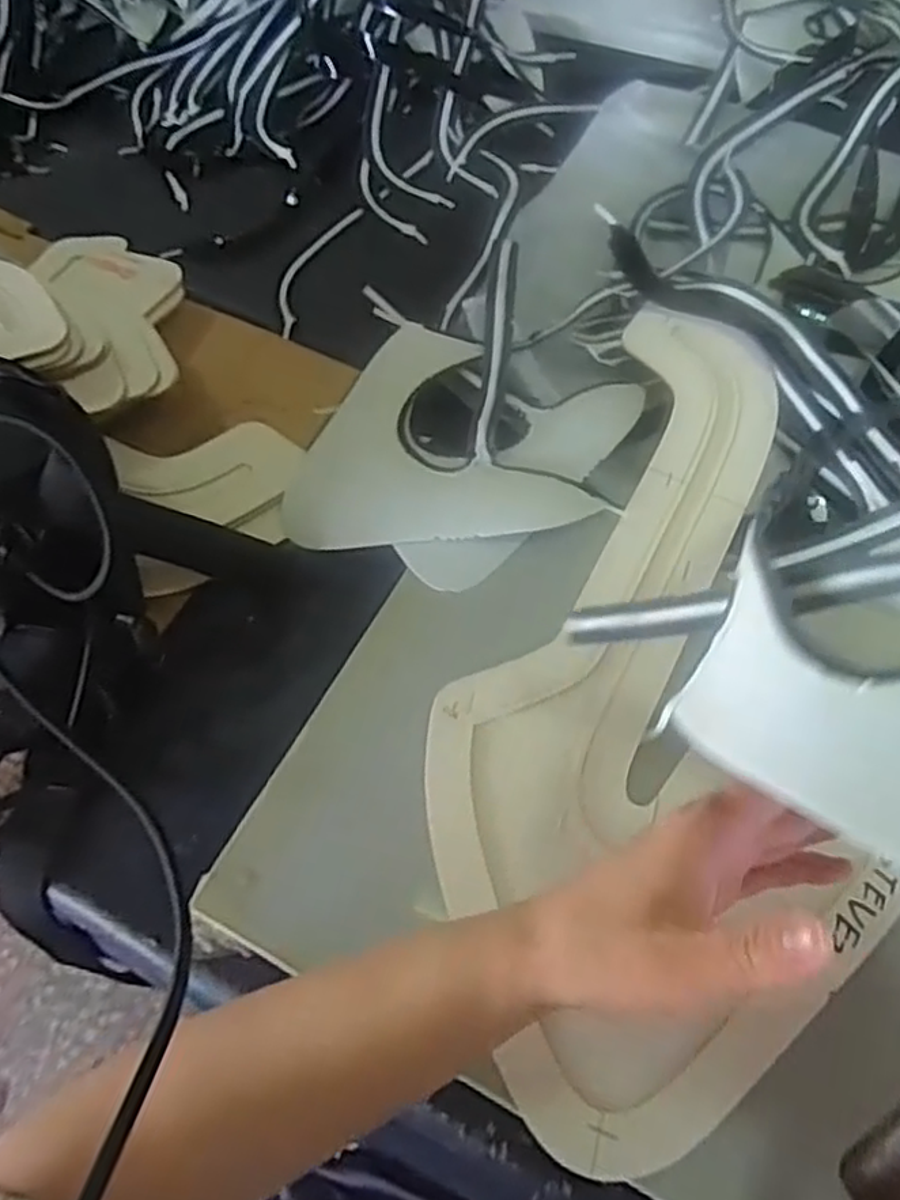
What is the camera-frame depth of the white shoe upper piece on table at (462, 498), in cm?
52.7
